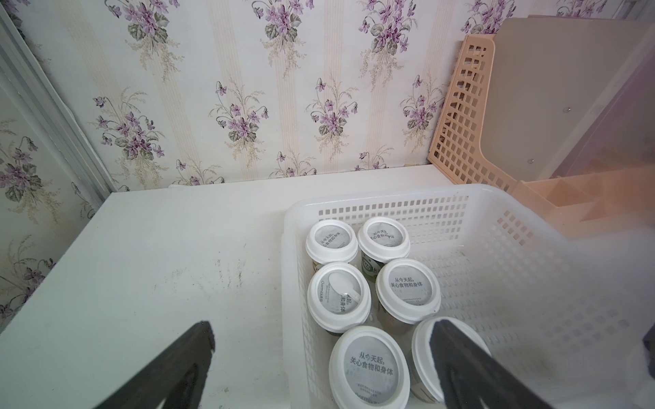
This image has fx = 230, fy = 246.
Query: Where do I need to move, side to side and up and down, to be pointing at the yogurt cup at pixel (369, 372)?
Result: right by 4.1 cm, down by 13.1 cm
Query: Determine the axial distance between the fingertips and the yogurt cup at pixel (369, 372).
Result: 5.5 cm
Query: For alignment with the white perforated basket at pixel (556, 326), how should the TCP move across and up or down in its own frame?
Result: right by 28.9 cm, down by 16.9 cm
